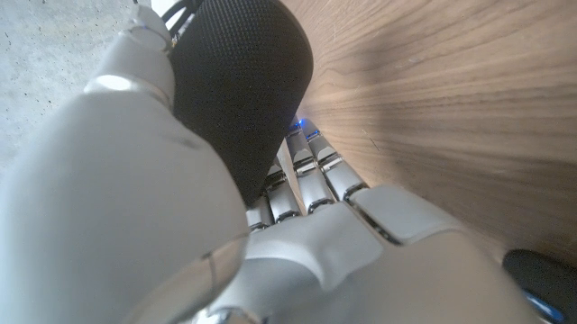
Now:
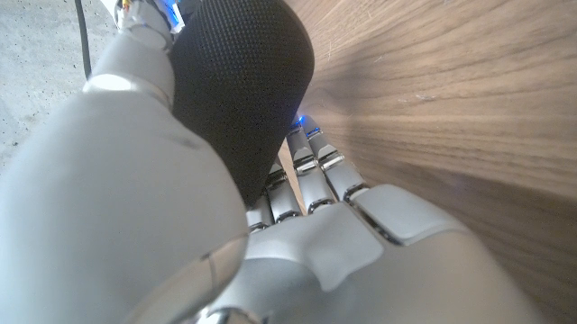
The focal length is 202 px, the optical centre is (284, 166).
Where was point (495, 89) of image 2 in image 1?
[468, 43]
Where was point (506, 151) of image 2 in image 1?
[480, 92]
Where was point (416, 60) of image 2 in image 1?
[408, 29]
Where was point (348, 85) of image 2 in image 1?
[353, 61]
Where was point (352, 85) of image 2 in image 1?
[356, 61]
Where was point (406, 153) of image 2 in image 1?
[406, 111]
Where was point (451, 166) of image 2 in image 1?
[442, 113]
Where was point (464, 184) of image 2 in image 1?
[453, 126]
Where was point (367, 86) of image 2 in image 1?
[370, 59]
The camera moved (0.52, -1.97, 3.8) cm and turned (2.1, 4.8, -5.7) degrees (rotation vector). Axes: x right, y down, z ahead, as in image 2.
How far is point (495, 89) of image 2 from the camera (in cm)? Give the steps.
Same point in image 1: (468, 43)
Lens distortion: small, but non-square pixels can throw off triangulation
Estimated depth ≈ 10.2 cm
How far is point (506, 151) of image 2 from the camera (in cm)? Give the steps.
Same point in image 1: (480, 92)
Lens distortion: small
Without the rotation = (480, 92) rotated by (-2.1, -4.8, 5.7) degrees = (453, 123)
Parallax in x = 453 - 506 = -53 px
Pixels from centre = 453 - 284 = 169 px
Depth = (focal length · move right - pixels from centre · move ahead) / parallax = (202 · 0.52 - 169 · 3.8) / (-53) = (105.04 - 642.2) / (-53) = -537.16 / (-53) = 10.1 cm
